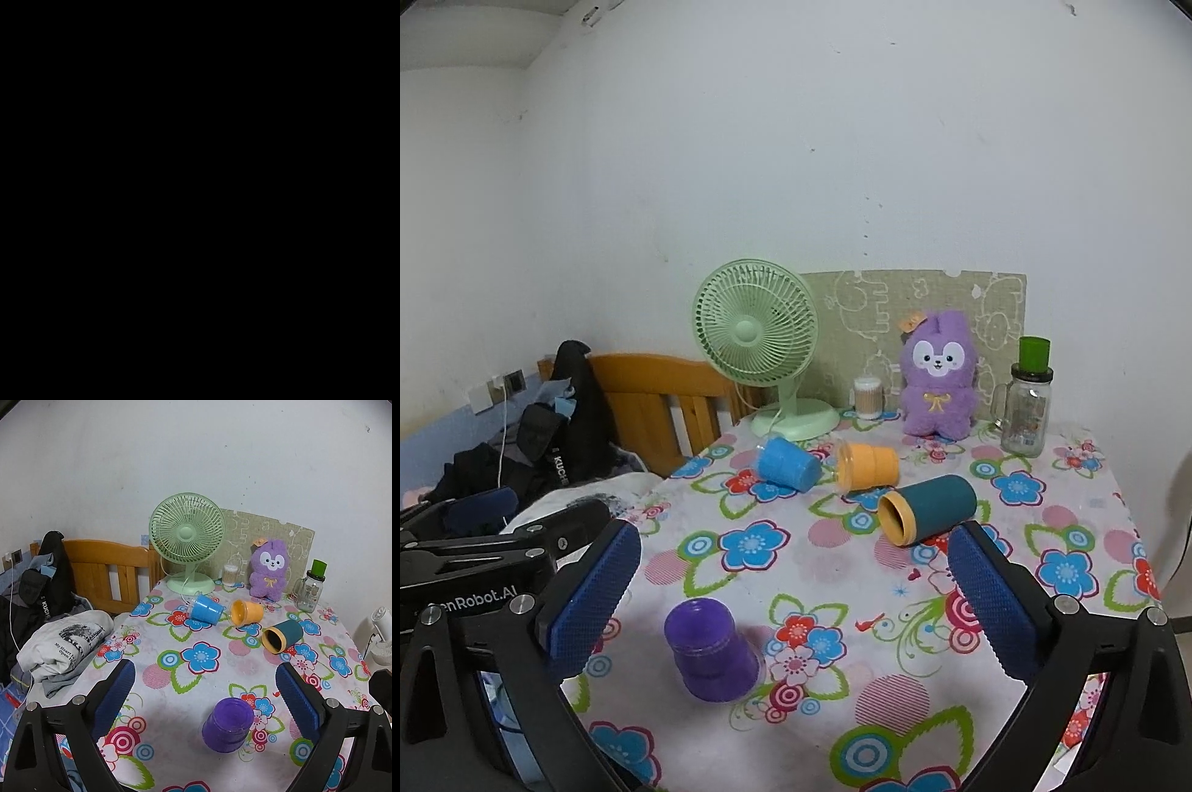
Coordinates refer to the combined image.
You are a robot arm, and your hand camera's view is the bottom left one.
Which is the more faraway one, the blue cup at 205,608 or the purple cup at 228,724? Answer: blue cup
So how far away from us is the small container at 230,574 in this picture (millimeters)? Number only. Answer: 691
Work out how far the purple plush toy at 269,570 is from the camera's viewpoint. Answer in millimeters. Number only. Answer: 612
